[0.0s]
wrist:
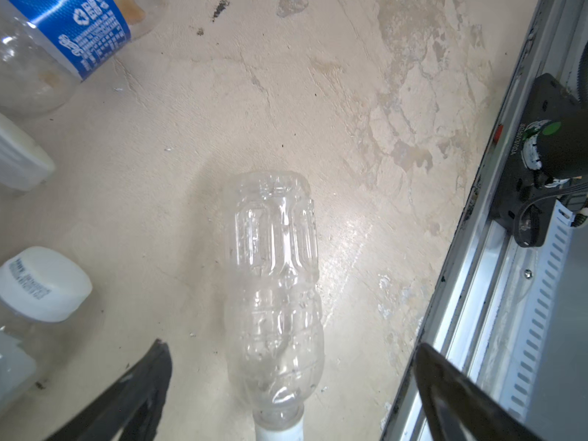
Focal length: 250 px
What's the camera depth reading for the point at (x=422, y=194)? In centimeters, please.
24.1cm.

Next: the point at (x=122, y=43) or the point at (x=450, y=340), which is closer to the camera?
The point at (x=122, y=43).

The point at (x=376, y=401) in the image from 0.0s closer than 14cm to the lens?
No.

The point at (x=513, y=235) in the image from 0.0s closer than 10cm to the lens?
No.

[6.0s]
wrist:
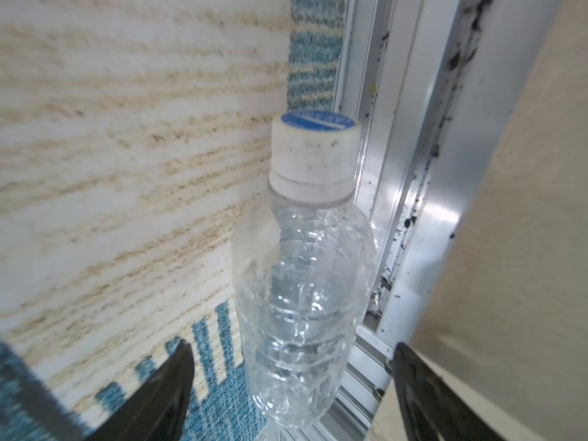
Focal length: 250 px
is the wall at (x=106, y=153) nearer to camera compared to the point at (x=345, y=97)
Yes.

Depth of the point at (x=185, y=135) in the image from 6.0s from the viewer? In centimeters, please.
7.9cm.

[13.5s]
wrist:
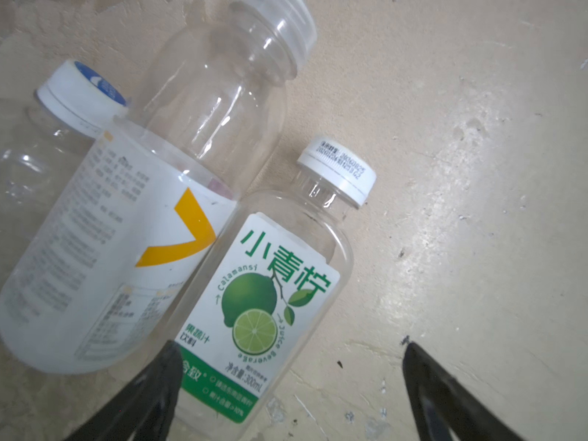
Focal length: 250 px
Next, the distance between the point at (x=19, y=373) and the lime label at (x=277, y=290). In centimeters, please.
21.3cm.

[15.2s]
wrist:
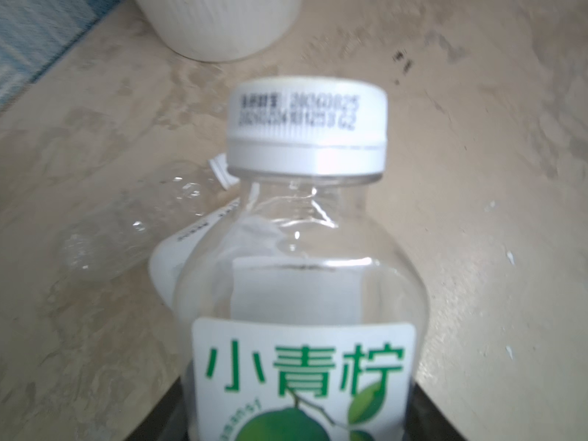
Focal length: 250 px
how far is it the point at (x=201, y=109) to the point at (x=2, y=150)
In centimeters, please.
24.8cm.

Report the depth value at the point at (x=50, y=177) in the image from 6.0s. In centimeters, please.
6.3cm.

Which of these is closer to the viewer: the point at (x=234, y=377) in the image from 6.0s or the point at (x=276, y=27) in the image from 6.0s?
The point at (x=276, y=27) in the image from 6.0s.

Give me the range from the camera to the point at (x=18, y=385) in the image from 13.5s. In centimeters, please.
18.4cm.

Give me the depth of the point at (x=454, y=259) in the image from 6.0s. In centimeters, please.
8.0cm.

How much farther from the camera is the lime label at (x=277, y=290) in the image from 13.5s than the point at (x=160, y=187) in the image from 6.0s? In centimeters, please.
4.2cm.

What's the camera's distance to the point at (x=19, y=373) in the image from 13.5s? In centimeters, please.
18.2cm.

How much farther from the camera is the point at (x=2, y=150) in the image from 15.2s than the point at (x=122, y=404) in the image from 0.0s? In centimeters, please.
22.9cm.

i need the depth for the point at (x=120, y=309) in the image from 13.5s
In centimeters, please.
10.8cm.

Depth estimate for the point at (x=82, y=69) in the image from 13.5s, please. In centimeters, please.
11.4cm.

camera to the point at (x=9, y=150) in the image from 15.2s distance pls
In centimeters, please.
29.7cm.

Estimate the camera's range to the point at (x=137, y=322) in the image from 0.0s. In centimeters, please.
16.9cm.

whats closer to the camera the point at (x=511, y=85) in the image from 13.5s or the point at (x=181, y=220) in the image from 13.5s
The point at (x=181, y=220) in the image from 13.5s.

